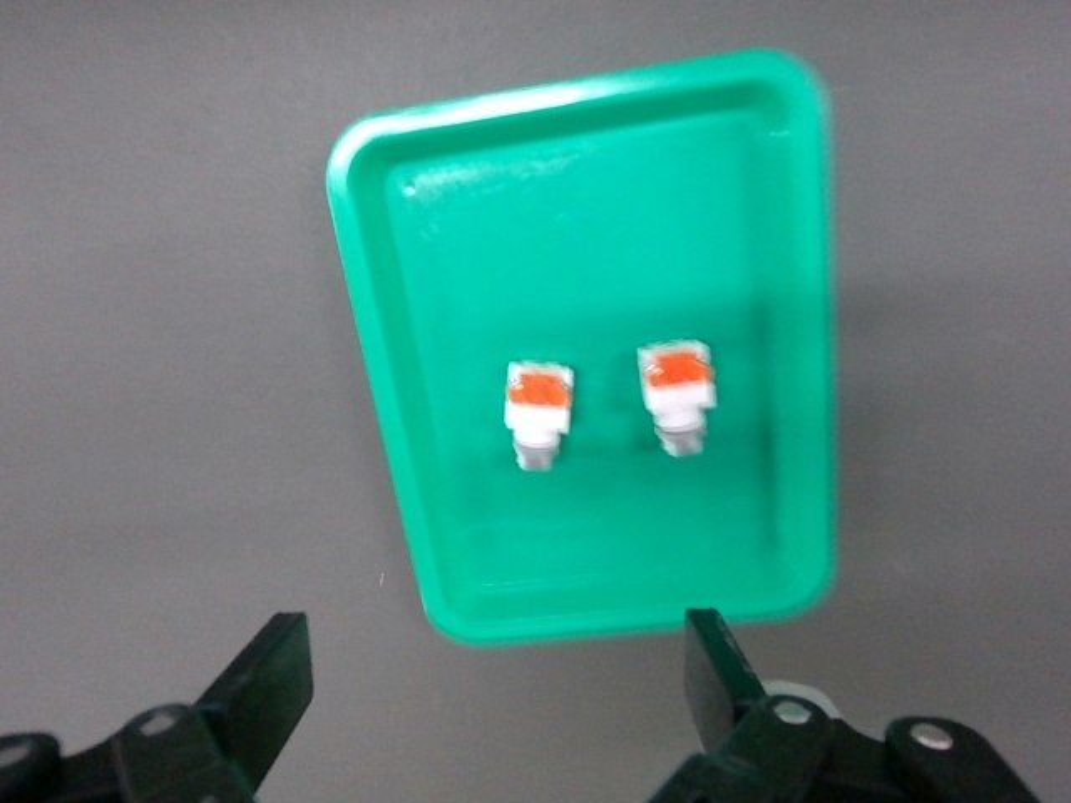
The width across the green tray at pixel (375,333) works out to 26.6 cm.
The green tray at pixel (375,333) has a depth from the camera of 37.4 cm.
